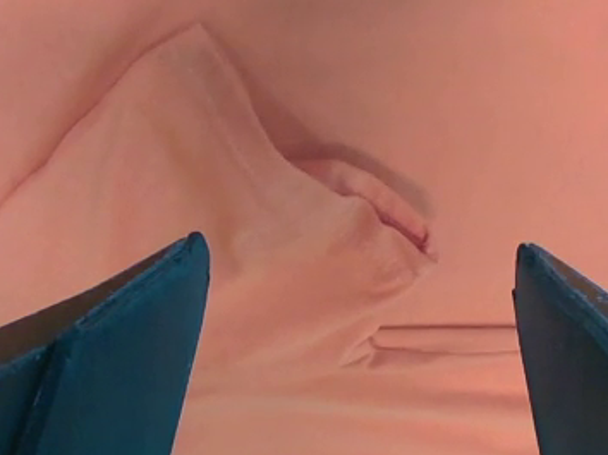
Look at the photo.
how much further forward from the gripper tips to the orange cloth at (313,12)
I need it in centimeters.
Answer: 12.1
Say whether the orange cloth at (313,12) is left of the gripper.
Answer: yes
